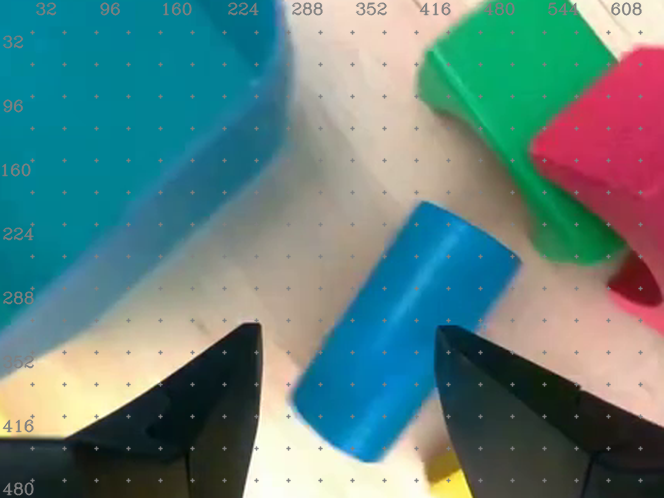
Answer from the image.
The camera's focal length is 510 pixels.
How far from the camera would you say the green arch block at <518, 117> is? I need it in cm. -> 11
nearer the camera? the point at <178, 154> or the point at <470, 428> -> point at <470, 428>
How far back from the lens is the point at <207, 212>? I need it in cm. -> 14
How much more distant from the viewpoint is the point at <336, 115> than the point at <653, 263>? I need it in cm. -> 4
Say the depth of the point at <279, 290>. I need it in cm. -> 14
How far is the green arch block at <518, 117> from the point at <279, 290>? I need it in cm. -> 8
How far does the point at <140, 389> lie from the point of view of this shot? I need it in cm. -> 15
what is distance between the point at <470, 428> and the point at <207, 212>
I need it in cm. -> 9
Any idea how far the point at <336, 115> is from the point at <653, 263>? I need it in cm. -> 8
